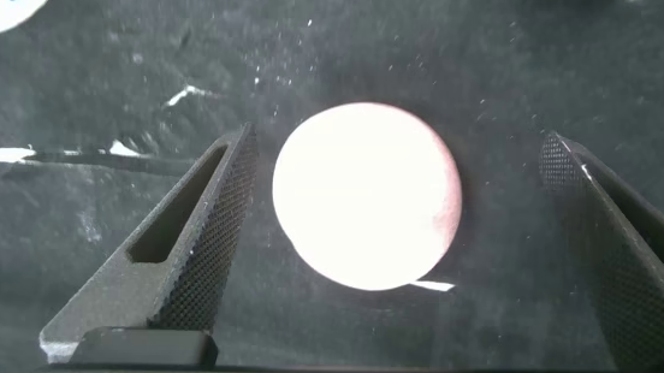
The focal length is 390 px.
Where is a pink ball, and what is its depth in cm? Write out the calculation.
Location: (366, 196)
Edge pixels: (272, 196), (461, 196)
Span in the image = 461 - 272 = 189 px
Physical span: about 6.3 cm
Distance = focal length * physical span / span in the image = 390 * 6.3 / 189 = 13.0 cm
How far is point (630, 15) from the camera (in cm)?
13.8
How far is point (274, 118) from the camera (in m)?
0.162
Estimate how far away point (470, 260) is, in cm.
16.9
